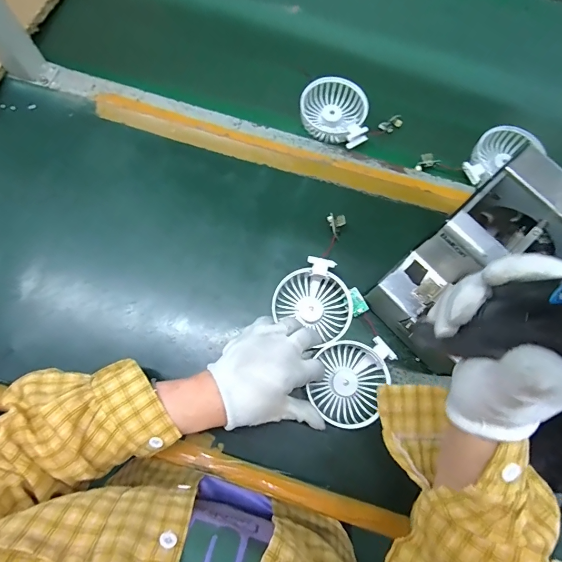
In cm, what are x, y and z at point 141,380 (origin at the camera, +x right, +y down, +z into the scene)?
(-13.5, 9.6, 34.7)

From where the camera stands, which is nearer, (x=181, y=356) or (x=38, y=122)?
(x=181, y=356)

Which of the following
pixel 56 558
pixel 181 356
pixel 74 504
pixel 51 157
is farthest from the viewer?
pixel 51 157

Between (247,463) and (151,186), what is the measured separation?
14.17 inches

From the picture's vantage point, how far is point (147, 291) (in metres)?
0.43

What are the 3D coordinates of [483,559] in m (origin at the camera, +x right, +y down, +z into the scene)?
(0.138, 0.189, 0.243)

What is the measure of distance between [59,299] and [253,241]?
240mm

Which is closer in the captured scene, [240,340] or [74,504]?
[74,504]

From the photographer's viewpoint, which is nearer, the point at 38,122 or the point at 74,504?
the point at 74,504

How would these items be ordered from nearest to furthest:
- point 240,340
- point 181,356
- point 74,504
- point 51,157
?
point 74,504 < point 240,340 < point 181,356 < point 51,157

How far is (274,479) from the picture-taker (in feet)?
1.29

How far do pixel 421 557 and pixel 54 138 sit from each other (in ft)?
2.02

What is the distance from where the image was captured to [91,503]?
10.64 inches

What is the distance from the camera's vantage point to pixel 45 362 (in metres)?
0.40

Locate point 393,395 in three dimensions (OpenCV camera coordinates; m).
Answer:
(0.113, 0.115, 0.359)

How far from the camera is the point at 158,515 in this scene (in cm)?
28.3

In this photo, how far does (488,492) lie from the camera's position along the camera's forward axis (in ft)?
0.75

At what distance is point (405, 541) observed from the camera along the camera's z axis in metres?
0.30

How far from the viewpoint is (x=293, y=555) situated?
0.879ft

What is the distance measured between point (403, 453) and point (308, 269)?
0.21 meters

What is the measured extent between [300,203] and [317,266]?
10.3cm

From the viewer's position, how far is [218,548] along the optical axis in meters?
0.27

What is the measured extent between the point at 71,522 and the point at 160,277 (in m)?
0.26
